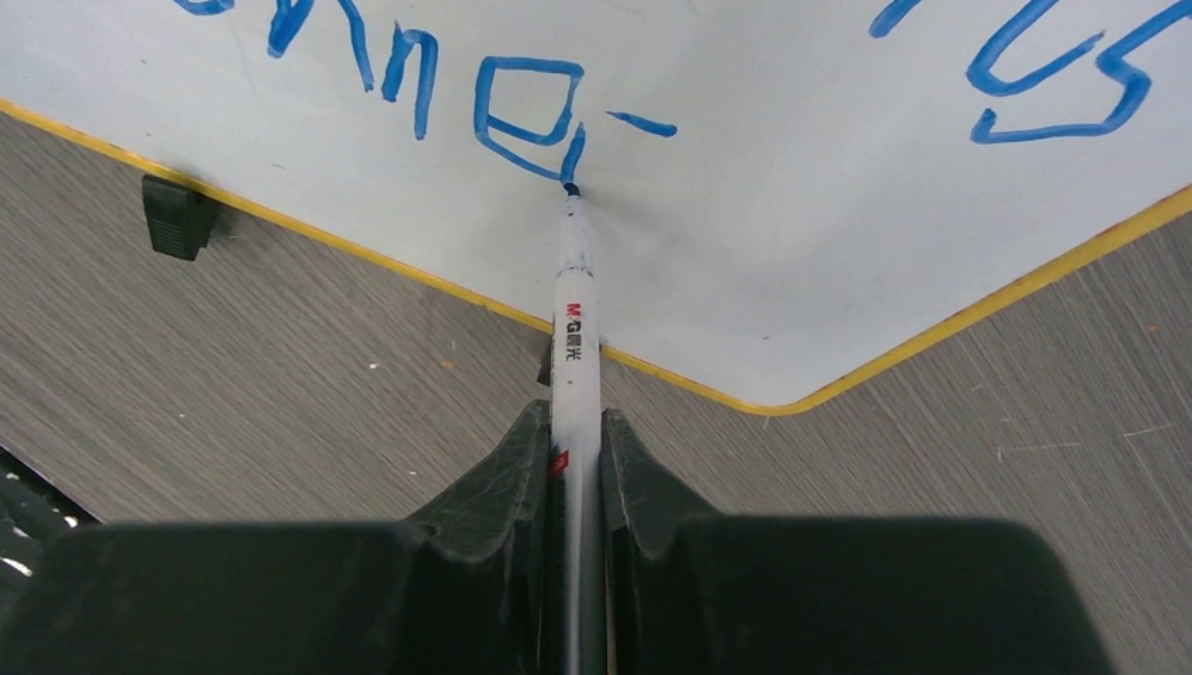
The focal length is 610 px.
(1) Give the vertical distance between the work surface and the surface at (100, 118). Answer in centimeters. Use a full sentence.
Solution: Relative to the work surface, the height of the surface at (100, 118) is 3.5 cm.
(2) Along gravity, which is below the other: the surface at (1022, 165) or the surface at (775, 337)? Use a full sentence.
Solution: Of the surface at (1022, 165) and the surface at (775, 337), the surface at (775, 337) is lower.
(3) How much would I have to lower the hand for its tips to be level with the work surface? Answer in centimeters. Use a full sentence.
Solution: To bring its tips level with the work surface, the hand must descend 10.5 cm.
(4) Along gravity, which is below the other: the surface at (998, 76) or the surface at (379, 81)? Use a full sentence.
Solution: Of the surface at (998, 76) and the surface at (379, 81), the surface at (379, 81) is lower.
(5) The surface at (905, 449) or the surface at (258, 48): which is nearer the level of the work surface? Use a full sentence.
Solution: The one that's lower is the surface at (905, 449).
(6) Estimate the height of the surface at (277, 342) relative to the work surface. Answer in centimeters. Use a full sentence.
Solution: The surface at (277, 342) is 0.0 cm above the work surface.
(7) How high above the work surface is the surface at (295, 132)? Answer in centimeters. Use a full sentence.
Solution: Measured up from the work surface, the surface at (295, 132) is at 6.0 cm.
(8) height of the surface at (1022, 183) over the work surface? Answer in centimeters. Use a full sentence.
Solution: Measured up from the work surface, the surface at (1022, 183) is at 12.9 cm.
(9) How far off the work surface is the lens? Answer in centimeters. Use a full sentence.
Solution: The camera is 24.4 cm above the work surface.
